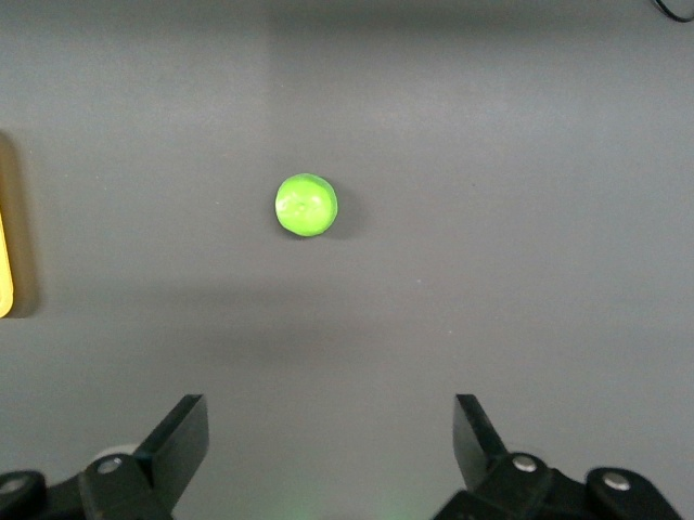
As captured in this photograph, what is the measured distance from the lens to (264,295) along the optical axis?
58.7cm

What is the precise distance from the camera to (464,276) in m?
0.57

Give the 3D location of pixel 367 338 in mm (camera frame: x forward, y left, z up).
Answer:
(596, -24, -109)

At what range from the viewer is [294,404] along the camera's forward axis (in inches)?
24.49

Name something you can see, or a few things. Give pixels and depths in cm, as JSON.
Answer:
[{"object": "apple", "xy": [307, 204], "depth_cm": 49.6}]

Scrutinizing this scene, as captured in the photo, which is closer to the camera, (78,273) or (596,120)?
(596,120)

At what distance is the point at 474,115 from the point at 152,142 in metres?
0.42

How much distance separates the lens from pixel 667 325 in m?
0.58

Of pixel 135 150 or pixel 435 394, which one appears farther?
pixel 435 394

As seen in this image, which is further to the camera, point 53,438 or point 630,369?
point 53,438

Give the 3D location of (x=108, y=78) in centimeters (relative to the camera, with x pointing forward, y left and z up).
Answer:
(53.1, 30.8, 23.4)

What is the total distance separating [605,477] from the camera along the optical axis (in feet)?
0.32

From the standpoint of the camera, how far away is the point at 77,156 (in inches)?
21.80

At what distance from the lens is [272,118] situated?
1.756 feet

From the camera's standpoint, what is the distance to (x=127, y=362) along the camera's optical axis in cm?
61.6

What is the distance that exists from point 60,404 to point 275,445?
1.103ft

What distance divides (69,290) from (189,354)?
0.19 m

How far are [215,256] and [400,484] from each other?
44.7 centimetres
